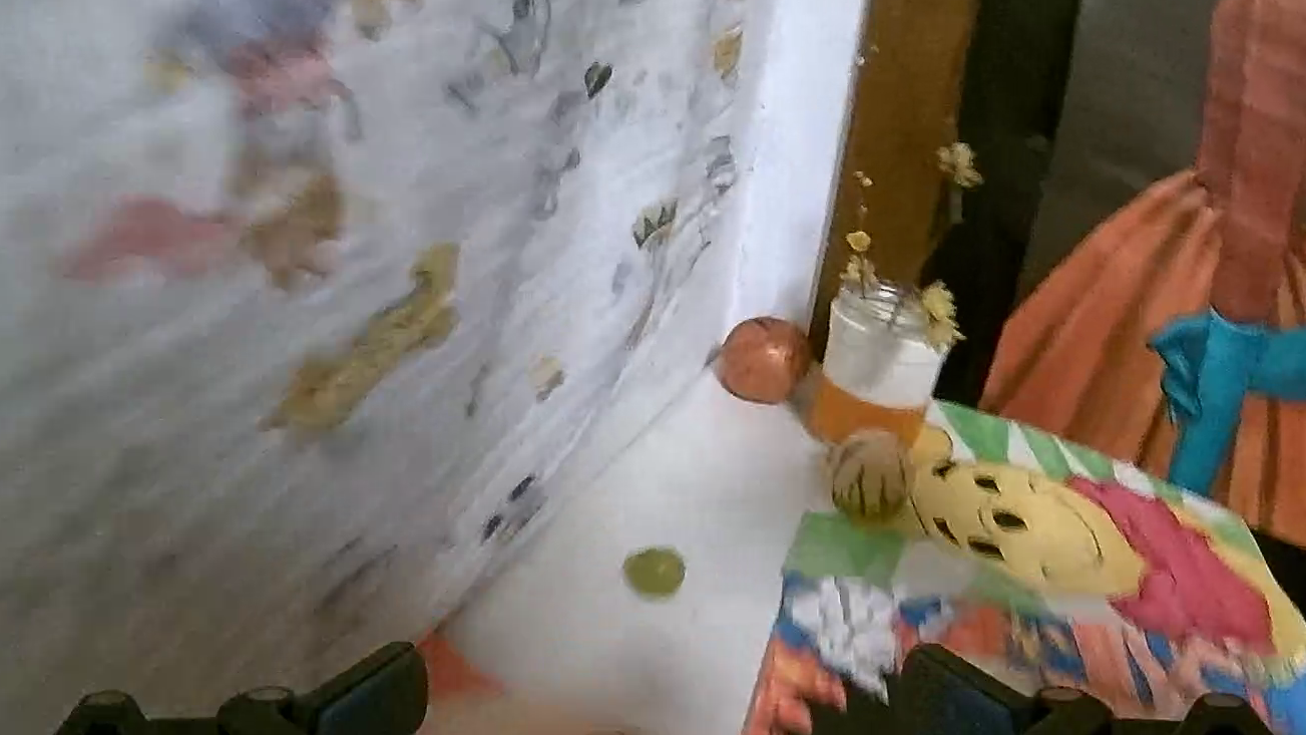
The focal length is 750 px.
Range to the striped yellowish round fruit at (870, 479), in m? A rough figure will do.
0.42 m
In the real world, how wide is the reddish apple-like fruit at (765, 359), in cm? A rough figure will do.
6 cm
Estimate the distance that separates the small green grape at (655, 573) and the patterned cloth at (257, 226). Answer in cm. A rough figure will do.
26 cm
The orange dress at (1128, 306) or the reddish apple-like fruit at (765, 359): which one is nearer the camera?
The reddish apple-like fruit
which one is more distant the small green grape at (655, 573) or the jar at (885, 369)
The jar
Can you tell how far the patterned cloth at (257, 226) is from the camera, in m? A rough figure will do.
0.13 m
